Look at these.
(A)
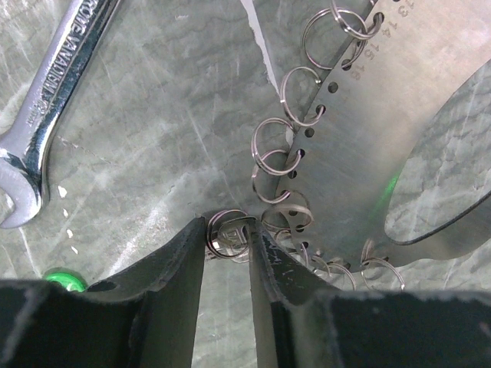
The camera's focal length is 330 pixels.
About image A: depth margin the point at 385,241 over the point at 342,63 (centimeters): 3.3
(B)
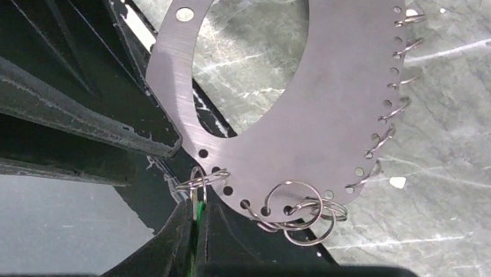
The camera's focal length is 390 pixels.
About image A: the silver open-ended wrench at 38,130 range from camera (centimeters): 12.9
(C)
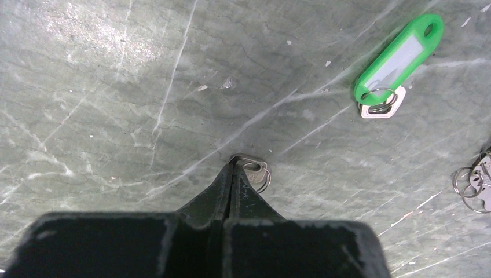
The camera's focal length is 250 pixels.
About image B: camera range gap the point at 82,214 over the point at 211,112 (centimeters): 6.2
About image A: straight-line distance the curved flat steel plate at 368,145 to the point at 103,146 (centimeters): 11.2
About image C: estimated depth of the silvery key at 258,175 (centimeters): 15.8
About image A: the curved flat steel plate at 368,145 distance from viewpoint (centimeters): 14.4
